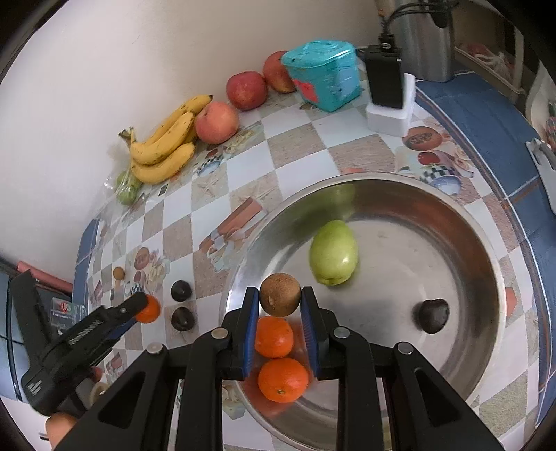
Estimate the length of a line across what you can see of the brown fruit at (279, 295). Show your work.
Physical span ≈ 2.5 cm
Endpoints: (278, 317), (281, 272)
Apparent span = √((281 - 278)² + (317 - 272)²) = 45 px
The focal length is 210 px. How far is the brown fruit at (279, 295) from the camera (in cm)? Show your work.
Distance from the camera = focal length · physical span / apparent span = 210 · 2.5 / 45 = 11.7 cm
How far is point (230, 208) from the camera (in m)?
0.252
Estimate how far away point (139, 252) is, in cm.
31.8
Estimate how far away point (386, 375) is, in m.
0.062
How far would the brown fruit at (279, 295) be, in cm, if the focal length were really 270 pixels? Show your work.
Distance from the camera = focal length · physical span / apparent span = 270 · 2.5 / 45 = 15.0 cm
